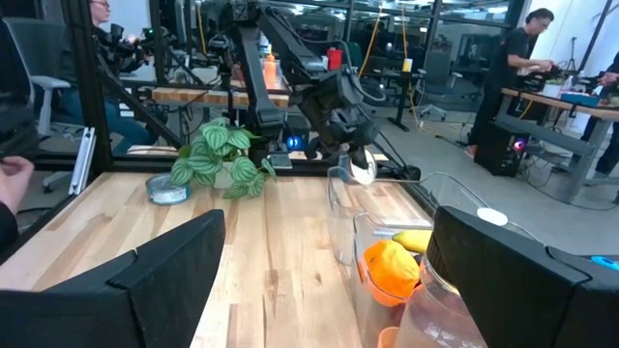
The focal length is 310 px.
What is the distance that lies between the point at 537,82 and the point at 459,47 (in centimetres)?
176.2

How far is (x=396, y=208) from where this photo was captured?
2.354 feet

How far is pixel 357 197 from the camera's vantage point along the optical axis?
74.6 cm

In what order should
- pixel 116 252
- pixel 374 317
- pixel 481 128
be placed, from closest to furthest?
pixel 374 317, pixel 116 252, pixel 481 128

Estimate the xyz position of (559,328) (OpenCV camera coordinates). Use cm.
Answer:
(5.0, 3.1, 6.2)

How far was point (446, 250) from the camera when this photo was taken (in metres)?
0.100

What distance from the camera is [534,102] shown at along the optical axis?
3.264 metres

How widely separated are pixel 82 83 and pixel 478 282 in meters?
0.814

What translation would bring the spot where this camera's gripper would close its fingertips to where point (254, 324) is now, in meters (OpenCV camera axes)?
(-0.077, 0.173, 0.287)

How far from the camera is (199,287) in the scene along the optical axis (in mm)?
86

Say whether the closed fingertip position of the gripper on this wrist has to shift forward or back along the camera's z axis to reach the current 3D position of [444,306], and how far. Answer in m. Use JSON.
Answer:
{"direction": "forward", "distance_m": 0.116}

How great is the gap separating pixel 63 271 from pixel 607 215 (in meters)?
3.513

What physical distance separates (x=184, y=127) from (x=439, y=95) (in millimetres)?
4240

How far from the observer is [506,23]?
4483mm

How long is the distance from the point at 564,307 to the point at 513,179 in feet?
11.991

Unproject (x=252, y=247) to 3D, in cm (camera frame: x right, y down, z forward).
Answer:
(-9.3, 12.7, 53.7)

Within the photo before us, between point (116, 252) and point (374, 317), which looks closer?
point (374, 317)

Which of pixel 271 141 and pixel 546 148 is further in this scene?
pixel 546 148

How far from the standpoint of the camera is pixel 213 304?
418mm

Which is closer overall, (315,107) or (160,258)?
(160,258)

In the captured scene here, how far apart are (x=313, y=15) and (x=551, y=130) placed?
10.804 feet

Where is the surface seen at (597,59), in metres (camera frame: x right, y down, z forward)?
(3.235, -1.274, 3.468)

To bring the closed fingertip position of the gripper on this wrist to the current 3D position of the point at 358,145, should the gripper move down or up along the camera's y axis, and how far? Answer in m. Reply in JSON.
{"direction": "up", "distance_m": 0.072}

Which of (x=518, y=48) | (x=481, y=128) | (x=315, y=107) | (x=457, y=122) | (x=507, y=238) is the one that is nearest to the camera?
(x=507, y=238)

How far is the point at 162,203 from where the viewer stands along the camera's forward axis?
0.641 meters

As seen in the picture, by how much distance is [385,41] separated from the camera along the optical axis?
4.634 metres

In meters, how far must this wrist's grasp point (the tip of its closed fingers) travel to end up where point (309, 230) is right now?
0.501
